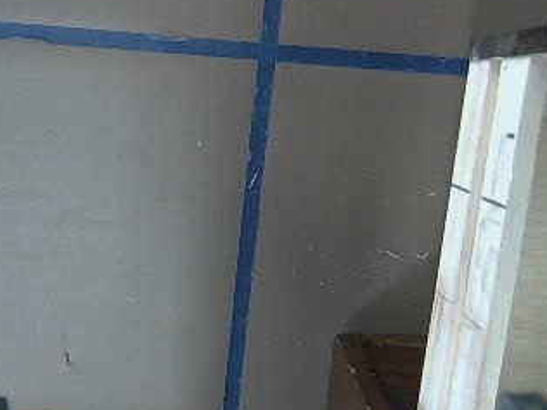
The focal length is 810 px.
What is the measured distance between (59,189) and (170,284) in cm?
8.5

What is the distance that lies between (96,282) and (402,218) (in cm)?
18.3

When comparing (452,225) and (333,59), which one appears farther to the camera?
(333,59)

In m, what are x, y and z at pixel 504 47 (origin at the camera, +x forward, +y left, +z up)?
(0.322, -0.088, 0.061)

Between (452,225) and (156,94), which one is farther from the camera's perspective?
(156,94)

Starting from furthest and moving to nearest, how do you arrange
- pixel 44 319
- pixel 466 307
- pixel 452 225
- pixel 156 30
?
pixel 44 319
pixel 156 30
pixel 452 225
pixel 466 307

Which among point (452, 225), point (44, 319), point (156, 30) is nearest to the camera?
point (452, 225)

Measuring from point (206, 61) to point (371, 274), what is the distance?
15.8 cm

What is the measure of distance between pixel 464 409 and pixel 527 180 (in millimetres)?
96

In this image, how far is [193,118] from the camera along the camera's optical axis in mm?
452

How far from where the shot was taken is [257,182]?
1.524ft

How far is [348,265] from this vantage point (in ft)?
1.583

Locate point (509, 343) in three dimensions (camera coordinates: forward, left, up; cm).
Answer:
(36.6, -10.3, -6.1)

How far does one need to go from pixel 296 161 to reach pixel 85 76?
128mm

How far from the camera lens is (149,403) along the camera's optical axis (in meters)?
0.491

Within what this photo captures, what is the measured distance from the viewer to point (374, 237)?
1.576ft

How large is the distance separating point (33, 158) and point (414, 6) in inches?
8.92

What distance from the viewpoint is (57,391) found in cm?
48.4

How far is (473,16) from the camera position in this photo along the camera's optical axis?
455 mm

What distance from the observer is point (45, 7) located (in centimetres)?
42.8

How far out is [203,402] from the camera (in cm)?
49.5

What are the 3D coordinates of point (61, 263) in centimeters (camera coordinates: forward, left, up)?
(46.4, 12.4, -3.4)
